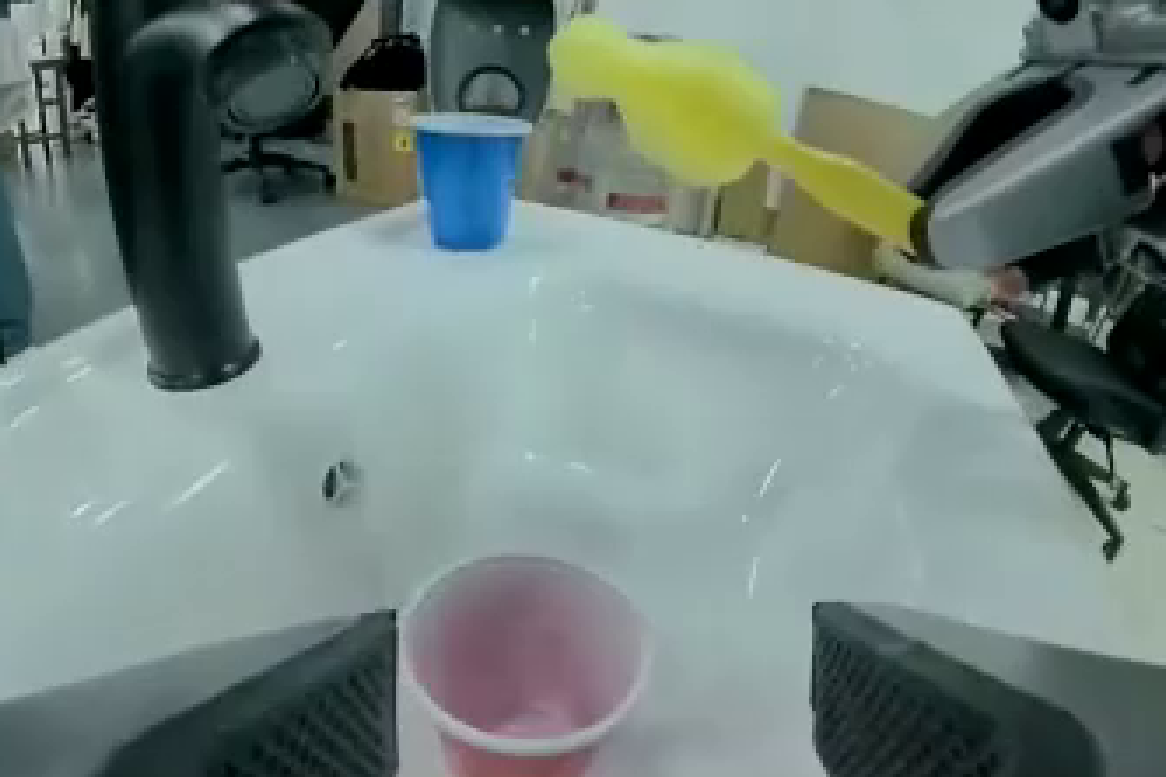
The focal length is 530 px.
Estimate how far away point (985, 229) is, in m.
0.14
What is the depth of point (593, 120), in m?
1.72
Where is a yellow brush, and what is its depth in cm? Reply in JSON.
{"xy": [702, 110], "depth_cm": 11.1}
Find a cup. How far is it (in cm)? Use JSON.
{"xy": [467, 152], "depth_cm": 28.4}
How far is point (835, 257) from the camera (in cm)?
216.0
